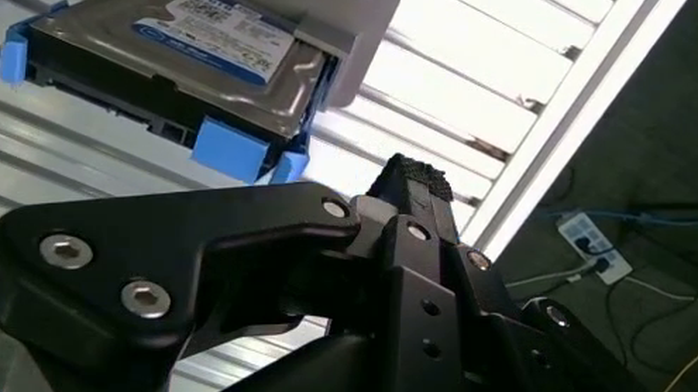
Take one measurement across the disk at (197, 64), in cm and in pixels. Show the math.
Actual size ≈ 10.1 cm
Endpoints: (64, 9), (306, 110)
Size in the image = √((306 − 64)² + (110 − 9)²) = 262 px
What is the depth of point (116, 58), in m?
0.204
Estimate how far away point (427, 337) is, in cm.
8.6
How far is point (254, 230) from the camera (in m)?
0.095
